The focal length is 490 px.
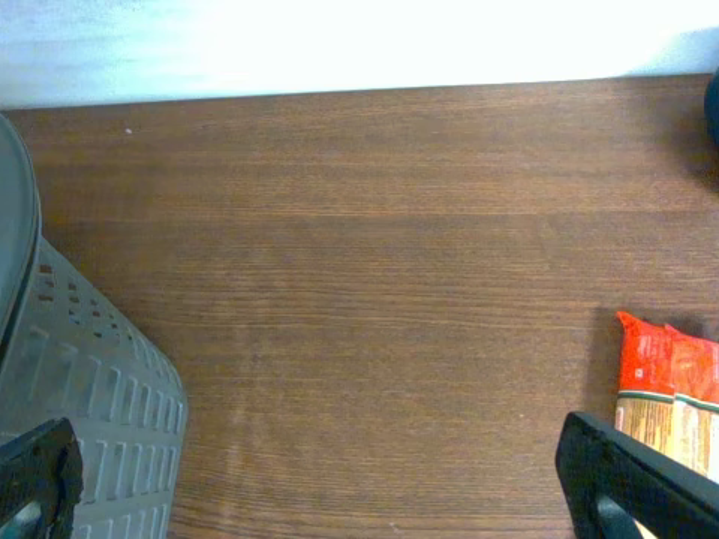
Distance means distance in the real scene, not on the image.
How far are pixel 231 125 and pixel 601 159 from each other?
36.4cm

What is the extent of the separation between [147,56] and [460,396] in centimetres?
43.8

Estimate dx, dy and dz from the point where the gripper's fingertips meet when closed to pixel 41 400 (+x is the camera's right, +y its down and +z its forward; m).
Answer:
(-0.114, 0.017, 0.082)

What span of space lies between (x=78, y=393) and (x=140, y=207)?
0.308m

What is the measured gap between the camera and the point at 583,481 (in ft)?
0.293

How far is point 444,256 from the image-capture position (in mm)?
436

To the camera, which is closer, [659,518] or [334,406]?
[659,518]

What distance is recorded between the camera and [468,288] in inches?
16.70

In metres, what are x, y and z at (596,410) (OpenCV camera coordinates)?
(0.179, 0.107, 0.381)

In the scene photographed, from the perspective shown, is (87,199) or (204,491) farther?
(87,199)

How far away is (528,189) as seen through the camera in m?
0.458

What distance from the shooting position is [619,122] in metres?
0.480

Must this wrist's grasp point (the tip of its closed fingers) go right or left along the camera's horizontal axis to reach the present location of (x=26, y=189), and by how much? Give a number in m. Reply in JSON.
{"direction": "left", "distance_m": 0.102}

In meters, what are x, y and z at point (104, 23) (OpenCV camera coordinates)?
(-0.240, -0.232, 0.436)

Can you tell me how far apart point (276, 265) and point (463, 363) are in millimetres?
183

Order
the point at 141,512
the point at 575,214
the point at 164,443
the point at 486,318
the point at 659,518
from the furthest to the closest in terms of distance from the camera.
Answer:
the point at 575,214 > the point at 486,318 > the point at 164,443 > the point at 141,512 > the point at 659,518

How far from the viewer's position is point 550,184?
458 mm

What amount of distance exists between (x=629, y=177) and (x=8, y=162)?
474 millimetres

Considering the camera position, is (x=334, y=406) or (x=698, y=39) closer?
(x=334, y=406)

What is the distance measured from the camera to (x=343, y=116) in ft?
1.642

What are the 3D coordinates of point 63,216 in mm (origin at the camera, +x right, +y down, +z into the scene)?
(-303, -55, 473)

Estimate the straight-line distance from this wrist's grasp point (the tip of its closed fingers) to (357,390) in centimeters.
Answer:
30.7

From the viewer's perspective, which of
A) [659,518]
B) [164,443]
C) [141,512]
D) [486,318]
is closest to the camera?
[659,518]

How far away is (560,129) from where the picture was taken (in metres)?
0.480

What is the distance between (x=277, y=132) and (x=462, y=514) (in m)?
0.383

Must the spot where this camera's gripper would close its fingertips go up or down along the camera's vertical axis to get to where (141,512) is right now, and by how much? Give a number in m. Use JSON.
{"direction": "down", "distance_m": 0.120}

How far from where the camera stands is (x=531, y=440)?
0.375m
